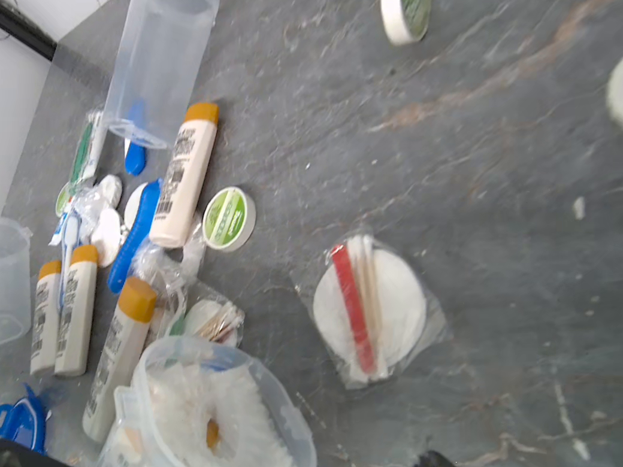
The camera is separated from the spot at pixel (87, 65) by 57.6 cm.
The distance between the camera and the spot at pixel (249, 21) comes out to 37.3 cm.
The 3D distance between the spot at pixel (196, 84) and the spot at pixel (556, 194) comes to 31.2 cm.
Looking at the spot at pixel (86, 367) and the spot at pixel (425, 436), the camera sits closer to the spot at pixel (425, 436).
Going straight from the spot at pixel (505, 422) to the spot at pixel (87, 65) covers 66.2 cm.
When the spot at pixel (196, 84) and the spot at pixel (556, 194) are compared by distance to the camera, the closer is the spot at pixel (556, 194).
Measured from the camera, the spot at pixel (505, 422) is 18.6 cm away.
